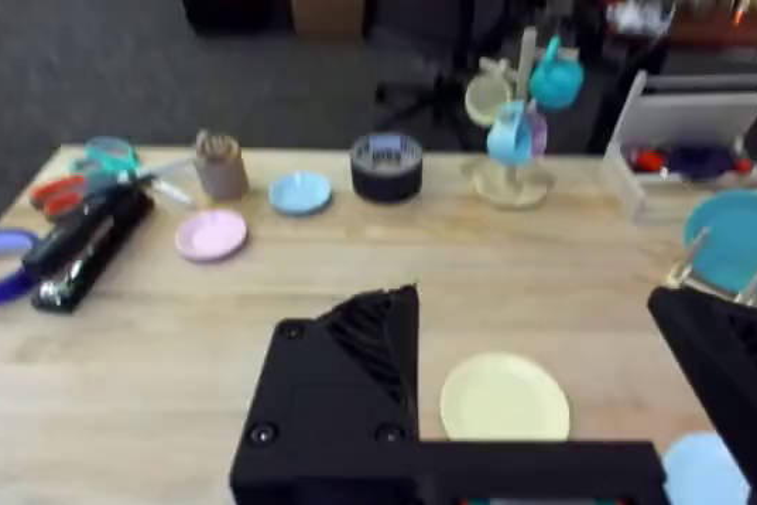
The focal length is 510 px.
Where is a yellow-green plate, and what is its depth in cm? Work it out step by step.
Pixel: (504, 396)
Opposite edges: (439, 396), (565, 396)
Apparent size = 565 - 439 = 126 px
True size ≈ 11.6 cm
Depth = focal length × true size / apparent size = 510 × 11.6 / 126 = 47.0 cm
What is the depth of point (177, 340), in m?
0.508
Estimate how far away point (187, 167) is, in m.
0.705
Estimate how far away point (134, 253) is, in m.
0.589
